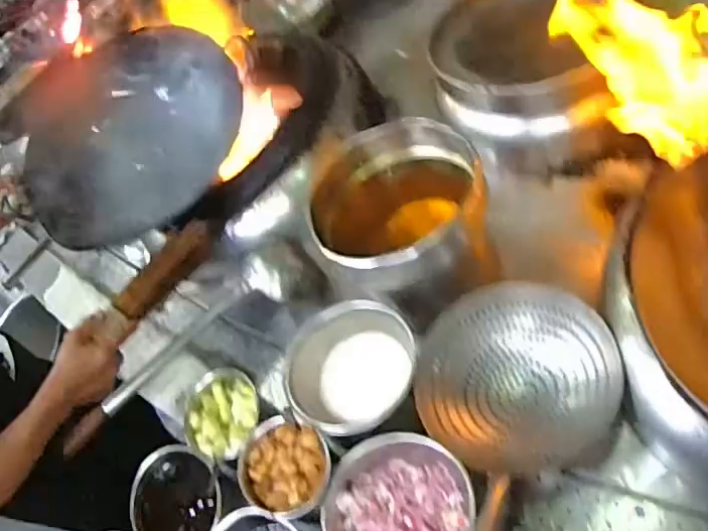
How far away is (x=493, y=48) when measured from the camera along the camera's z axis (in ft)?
3.527

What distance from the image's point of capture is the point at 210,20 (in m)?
1.812

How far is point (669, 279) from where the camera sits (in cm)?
62.1

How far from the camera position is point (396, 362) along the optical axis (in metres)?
0.753

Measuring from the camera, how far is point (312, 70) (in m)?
1.094

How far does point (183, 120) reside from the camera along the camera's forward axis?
1.104 meters

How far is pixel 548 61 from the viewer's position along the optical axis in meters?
1.061

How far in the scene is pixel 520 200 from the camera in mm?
958

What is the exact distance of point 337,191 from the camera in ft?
2.738

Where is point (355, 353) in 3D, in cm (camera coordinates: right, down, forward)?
(0.0, 11.0, 78.6)

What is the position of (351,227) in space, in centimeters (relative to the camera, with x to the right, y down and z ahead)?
(-0.3, -5.2, 86.6)

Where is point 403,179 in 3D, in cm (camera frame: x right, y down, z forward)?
(6.7, -11.7, 84.3)
